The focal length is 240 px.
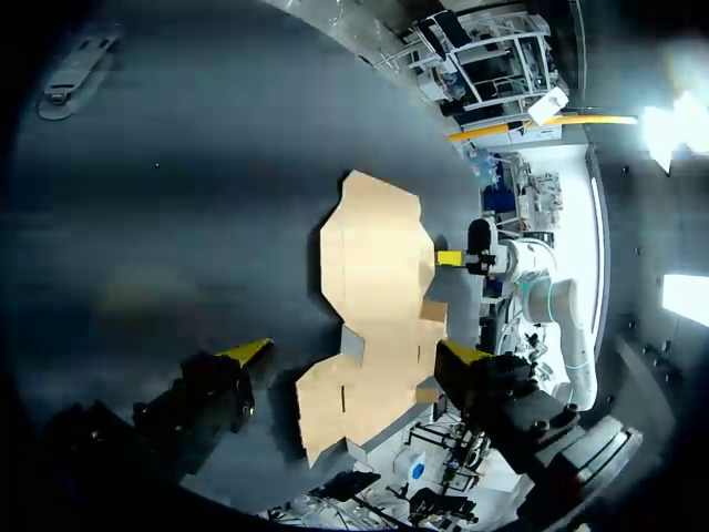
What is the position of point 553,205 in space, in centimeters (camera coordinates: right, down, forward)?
(394.5, -109.3, 335.8)

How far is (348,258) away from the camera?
266 mm

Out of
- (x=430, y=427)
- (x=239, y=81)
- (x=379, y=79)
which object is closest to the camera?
(x=239, y=81)

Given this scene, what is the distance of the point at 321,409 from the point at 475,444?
87.99 inches

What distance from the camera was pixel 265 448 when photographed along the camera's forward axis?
176 mm

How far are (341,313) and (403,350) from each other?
0.162 m

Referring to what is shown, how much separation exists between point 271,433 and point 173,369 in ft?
0.412

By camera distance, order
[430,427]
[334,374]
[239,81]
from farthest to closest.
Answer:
[430,427]
[334,374]
[239,81]

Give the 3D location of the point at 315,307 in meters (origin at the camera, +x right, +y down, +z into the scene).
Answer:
(-0.042, 0.049, 0.234)

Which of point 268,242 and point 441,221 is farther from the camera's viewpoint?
point 441,221

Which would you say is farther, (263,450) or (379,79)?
(379,79)

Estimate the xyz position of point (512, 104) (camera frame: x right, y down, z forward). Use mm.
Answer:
(2395, -2388, 2391)

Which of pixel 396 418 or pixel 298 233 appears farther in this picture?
pixel 396 418

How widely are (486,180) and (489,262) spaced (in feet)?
12.105

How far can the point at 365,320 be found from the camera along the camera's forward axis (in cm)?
28.7

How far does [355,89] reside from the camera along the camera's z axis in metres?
0.281

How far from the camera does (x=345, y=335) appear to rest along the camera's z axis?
0.250 m

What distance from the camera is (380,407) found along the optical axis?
31.5 cm

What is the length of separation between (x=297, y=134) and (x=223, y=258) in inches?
5.79

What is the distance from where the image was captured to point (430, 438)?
2266 mm

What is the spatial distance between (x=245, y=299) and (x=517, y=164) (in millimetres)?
4950

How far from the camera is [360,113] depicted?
288mm

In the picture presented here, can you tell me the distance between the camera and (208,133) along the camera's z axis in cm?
14.9
